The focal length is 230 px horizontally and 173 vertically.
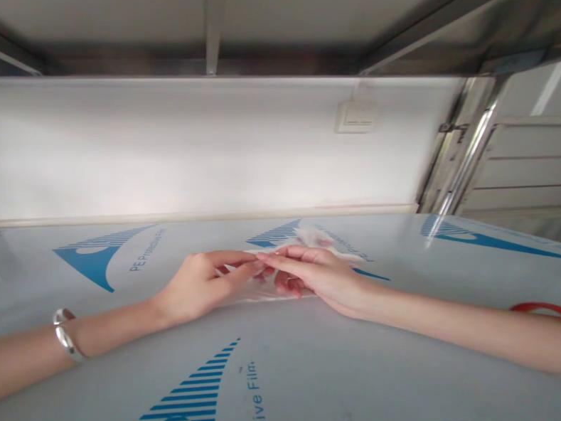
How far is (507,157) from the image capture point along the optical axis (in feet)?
2.675

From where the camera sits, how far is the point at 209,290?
19.0cm

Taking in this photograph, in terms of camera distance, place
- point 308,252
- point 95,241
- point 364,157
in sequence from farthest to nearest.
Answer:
point 364,157, point 95,241, point 308,252

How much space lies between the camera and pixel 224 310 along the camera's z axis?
0.214 metres

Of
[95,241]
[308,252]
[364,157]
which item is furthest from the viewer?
[364,157]

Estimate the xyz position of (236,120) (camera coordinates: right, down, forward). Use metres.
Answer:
(-0.110, -0.291, 0.563)

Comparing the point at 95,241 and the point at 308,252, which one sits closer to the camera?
the point at 308,252

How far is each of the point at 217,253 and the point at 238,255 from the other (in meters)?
0.026

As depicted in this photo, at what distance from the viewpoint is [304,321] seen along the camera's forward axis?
221mm

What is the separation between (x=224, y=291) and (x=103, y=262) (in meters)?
0.241

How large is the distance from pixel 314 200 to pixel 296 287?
1.475 ft

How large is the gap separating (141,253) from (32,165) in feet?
1.463

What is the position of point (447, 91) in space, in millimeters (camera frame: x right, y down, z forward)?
(392, -383, 695)

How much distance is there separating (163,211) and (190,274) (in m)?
0.436

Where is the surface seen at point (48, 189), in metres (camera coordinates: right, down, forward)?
(-0.571, -0.072, 0.453)

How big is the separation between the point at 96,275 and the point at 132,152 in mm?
415

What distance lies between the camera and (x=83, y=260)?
0.293 m

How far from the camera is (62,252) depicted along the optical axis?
0.310 m

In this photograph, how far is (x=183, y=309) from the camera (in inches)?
6.90

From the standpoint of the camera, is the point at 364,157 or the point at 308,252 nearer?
the point at 308,252

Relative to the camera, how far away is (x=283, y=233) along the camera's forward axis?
1.587ft

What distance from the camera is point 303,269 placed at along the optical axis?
230mm
